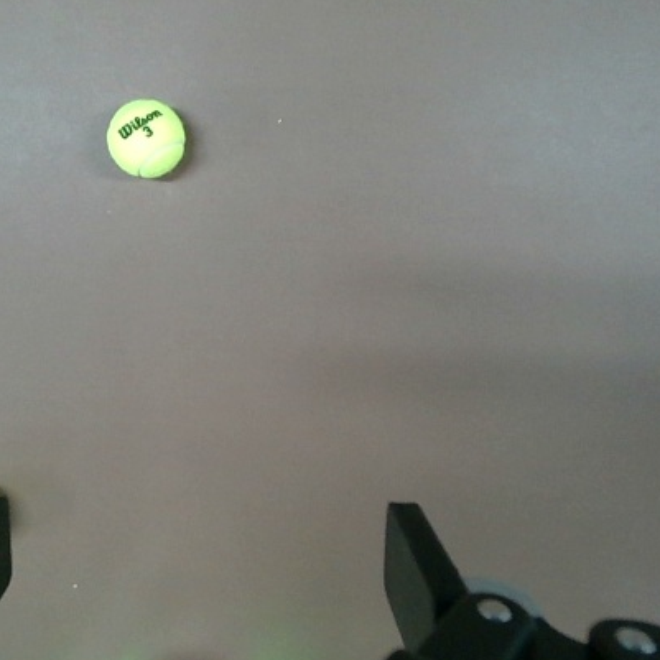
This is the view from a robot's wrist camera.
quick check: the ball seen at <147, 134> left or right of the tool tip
Left.
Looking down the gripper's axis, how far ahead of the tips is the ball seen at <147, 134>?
About 0.398 m.
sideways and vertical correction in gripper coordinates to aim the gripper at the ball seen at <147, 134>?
Left by 0.069 m; up by 0.167 m.
